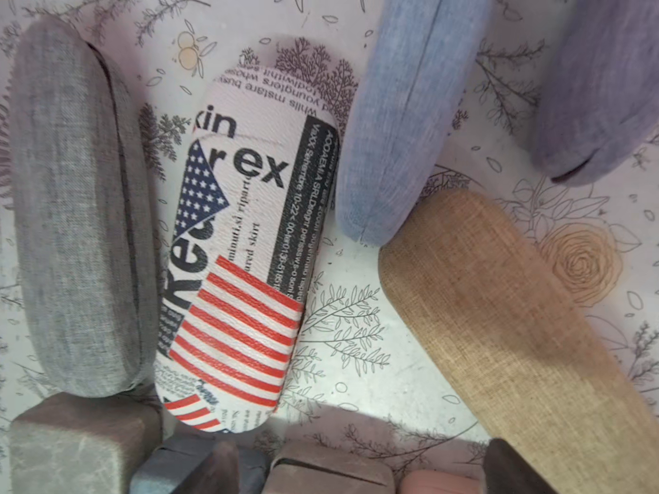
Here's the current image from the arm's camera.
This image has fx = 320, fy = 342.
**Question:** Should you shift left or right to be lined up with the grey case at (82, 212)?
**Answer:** left

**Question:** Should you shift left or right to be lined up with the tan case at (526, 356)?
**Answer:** right

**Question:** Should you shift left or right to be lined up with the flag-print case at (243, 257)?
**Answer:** left

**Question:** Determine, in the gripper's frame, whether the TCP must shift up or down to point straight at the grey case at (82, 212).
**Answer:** up

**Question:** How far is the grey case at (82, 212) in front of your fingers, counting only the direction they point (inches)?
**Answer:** 2.9 inches

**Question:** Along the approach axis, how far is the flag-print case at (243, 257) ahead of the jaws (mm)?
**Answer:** 67 millimetres

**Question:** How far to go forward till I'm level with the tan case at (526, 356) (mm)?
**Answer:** 49 millimetres

